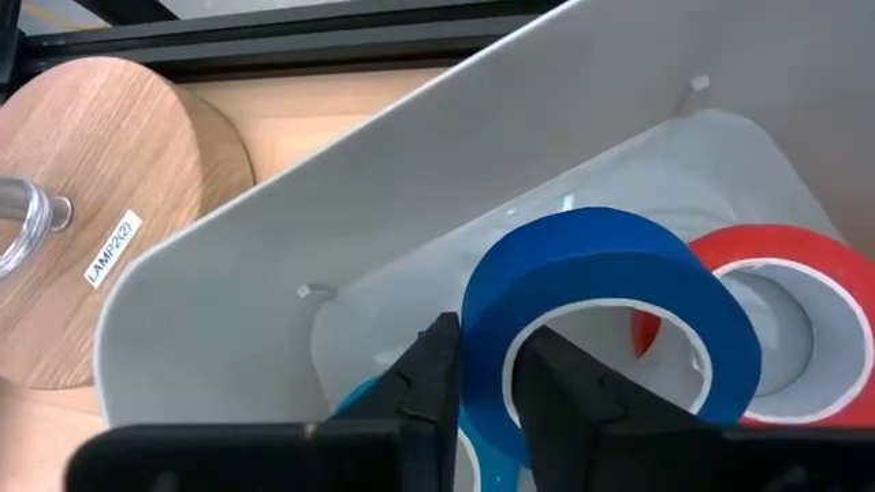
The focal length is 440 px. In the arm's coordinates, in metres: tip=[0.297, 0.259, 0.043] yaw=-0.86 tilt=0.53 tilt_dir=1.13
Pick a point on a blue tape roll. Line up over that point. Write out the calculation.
Blue tape roll: pixel (591, 257)
Going straight down, the gripper lands at: (481, 327)
Offset right in the picture ≈ 0.024 m
Offset up in the picture ≈ 0.015 m
Picture right, in the arm's axes = (cos(yaw), sin(yaw)) = (cos(-0.86), sin(-0.86)) = (0.652, -0.758)
Picture up, in the arm's axes = (-sin(yaw), cos(yaw)) = (0.758, 0.652)
Move = offset right × picture right + offset up × picture up = 0.024 × (0.652, -0.758) + 0.015 × (0.758, 0.652) = (0.027, -0.008) m
New position = tip + move = (0.297, 0.259) + (0.027, -0.008) = (0.324, 0.251) m
Distance to move = √(0.027² + (-0.008)²) = 0.028 m
Lined up already (within 0.02 m)? 0.028 ≥ 0.02, so no
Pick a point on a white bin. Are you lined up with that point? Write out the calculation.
White bin: pixel (223, 350)
Going straight down, the gripper lands at: (481, 327)
Offset right in the picture ≈ -0.068 m
Offset up in the picture ≈ -0.006 m
Picture right, in the arm's axes = (cos(yaw), sin(yaw)) = (cos(-0.86), sin(-0.86)) = (0.652, -0.758)
Picture up, in the arm's axes = (-sin(yaw), cos(yaw)) = (0.758, 0.652)
Move = offset right × picture right + offset up × picture up = -0.068 × (0.652, -0.758) + (-0.006) × (0.758, 0.652) = (-0.049, 0.048) m
New position = tip + move = (0.297, 0.259) + (-0.049, 0.048) = (0.248, 0.307) m
Distance to move = √((-0.049)² + 0.048²) = 0.069 m
Lined up (within 0.02 m)? 0.069 ≥ 0.02, so no
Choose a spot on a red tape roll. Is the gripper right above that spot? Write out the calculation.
Red tape roll: pixel (785, 253)
Going straight down, the gripper lands at: (481, 327)
Offset right in the picture ≈ 0.074 m
Offset up in the picture ≈ 0.018 m
Picture right, in the arm's axes = (cos(yaw), sin(yaw)) = (cos(-0.86), sin(-0.86)) = (0.652, -0.758)
Picture up, in the arm's axes = (-sin(yaw), cos(yaw)) = (0.758, 0.652)
Move = offset right × picture right + offset up × picture up = 0.074 × (0.652, -0.758) + 0.018 × (0.758, 0.652) = (0.062, -0.044) m
New position = tip + move = (0.297, 0.259) + (0.062, -0.044) = (0.359, 0.215) m
Distance to move = √(0.062² + (-0.044)²) = 0.076 m
Lined up (within 0.02 m)? 0.076 ≥ 0.02, so no
